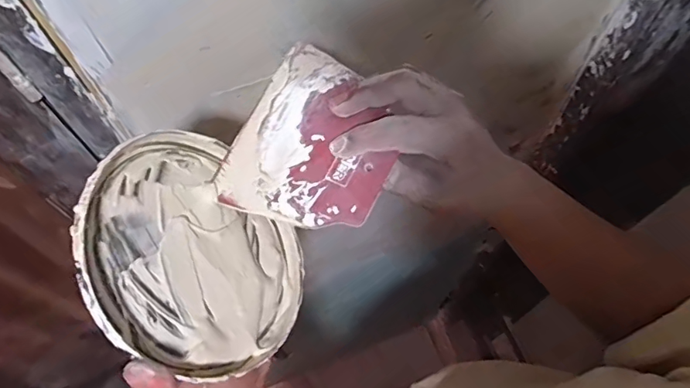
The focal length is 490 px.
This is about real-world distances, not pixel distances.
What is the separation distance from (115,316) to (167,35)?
9.64 inches

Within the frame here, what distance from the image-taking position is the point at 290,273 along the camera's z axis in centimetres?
34.9

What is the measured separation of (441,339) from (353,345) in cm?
36.2

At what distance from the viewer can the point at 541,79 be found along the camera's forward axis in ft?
2.289

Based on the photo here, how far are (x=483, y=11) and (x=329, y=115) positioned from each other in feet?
0.910

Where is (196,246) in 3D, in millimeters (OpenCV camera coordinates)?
(-92, 33, 300)

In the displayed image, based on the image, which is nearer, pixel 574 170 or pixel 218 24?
pixel 218 24

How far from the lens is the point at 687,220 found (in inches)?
25.06

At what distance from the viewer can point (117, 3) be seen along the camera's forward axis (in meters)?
0.358

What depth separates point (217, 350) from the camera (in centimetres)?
28.4

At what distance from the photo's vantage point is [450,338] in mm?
1760

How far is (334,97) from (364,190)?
0.067 metres

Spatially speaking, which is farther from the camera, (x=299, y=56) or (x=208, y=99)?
(x=208, y=99)

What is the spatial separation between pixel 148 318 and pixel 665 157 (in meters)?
0.734

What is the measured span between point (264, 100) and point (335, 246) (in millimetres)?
1200

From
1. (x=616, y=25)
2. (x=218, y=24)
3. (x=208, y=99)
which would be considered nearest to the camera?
(x=218, y=24)

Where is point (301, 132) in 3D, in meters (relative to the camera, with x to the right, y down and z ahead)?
(-0.029, -0.041, 0.322)

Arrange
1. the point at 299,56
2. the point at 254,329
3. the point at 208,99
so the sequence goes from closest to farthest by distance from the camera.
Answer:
the point at 254,329 < the point at 299,56 < the point at 208,99

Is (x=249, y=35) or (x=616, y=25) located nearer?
(x=249, y=35)

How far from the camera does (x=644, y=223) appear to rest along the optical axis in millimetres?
658

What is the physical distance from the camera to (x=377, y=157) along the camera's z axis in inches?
12.34

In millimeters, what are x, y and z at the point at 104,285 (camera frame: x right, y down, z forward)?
(-123, 47, 250)

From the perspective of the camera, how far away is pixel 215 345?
28.5 cm
